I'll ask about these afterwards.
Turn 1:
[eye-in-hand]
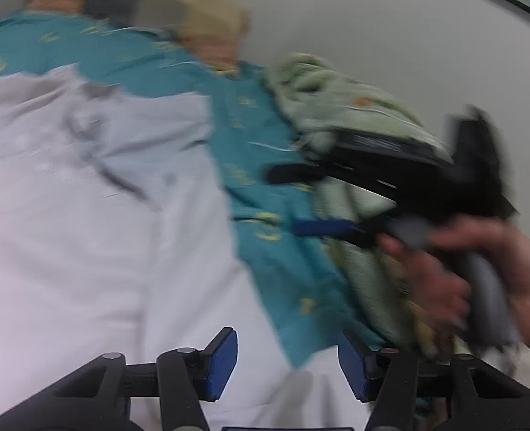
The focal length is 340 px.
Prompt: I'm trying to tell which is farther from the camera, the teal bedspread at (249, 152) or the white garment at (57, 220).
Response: The teal bedspread

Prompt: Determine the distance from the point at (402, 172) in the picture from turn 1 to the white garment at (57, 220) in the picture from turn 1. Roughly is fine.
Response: 28 centimeters

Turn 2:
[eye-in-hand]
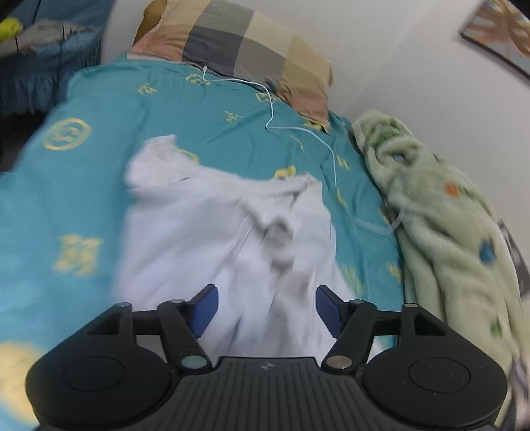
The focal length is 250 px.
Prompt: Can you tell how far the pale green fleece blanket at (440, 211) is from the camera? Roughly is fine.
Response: 44 centimeters

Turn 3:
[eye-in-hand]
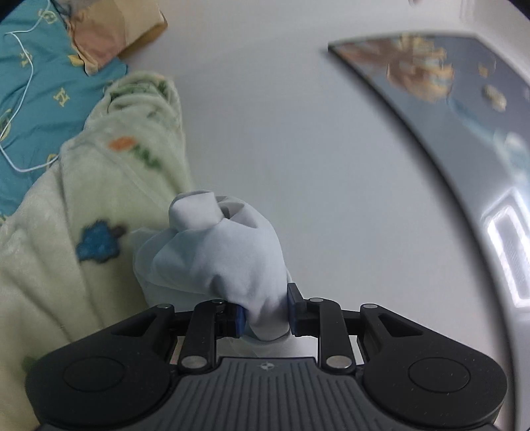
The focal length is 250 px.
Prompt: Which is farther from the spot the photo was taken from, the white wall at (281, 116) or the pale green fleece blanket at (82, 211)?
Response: The white wall

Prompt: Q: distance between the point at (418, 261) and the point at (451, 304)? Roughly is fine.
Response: 14 centimeters

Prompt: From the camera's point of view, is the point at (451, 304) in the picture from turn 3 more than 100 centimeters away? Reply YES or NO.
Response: NO

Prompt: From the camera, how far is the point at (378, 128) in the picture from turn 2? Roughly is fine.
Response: 74 centimeters

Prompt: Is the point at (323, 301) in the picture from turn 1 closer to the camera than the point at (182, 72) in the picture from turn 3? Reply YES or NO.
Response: YES

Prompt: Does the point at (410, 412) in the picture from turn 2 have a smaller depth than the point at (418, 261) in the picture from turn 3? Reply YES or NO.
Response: YES

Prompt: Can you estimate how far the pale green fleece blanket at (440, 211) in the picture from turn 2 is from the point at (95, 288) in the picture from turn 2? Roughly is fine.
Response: 59 centimeters

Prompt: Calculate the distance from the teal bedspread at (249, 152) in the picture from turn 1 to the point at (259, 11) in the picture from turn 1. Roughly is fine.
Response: 102 centimeters

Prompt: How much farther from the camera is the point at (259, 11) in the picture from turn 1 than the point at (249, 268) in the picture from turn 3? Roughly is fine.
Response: 119 centimeters

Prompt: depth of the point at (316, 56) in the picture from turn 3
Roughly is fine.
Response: 85 centimeters

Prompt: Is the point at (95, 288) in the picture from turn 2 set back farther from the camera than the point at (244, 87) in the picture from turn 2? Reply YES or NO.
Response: NO

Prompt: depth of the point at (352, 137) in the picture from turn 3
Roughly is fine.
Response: 65 centimeters

